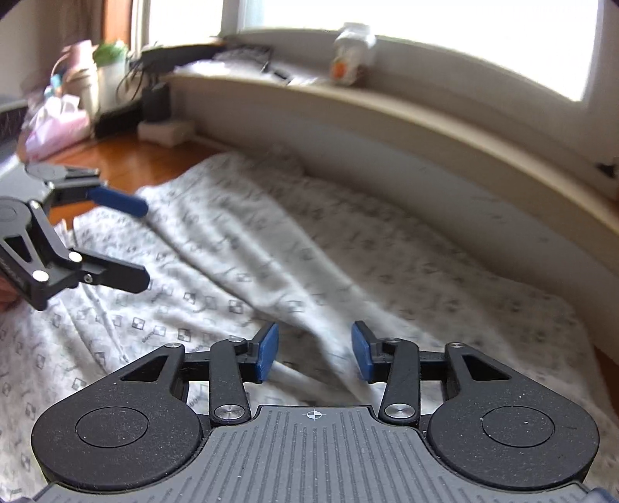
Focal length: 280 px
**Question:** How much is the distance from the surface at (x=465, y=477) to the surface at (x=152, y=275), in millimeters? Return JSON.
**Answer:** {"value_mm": 238}

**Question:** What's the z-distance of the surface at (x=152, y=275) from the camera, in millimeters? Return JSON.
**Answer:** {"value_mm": 209}

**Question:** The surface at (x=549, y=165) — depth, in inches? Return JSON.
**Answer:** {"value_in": 8.2}

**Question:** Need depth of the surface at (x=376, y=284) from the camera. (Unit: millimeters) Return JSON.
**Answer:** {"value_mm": 217}

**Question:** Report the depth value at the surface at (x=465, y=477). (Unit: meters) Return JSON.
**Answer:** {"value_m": 0.035}

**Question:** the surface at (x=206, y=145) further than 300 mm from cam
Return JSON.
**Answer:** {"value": true}

